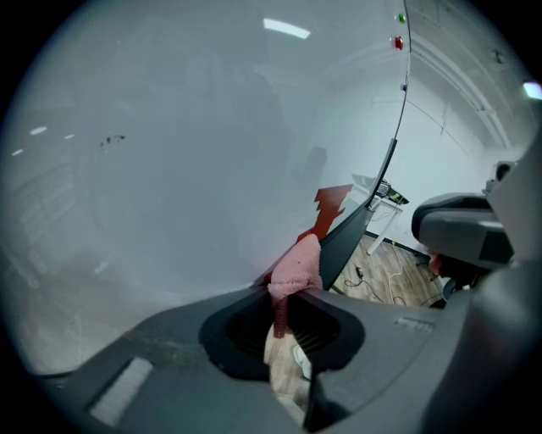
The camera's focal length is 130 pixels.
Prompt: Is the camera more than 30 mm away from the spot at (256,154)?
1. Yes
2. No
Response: 1.

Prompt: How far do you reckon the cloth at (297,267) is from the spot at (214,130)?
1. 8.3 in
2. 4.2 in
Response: 2.

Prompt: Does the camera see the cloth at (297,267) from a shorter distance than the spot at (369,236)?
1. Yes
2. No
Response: 1.

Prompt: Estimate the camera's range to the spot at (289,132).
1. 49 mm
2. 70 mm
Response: 2.

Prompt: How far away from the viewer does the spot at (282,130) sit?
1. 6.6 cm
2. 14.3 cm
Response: 1.

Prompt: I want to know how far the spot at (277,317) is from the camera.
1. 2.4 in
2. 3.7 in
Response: 2.

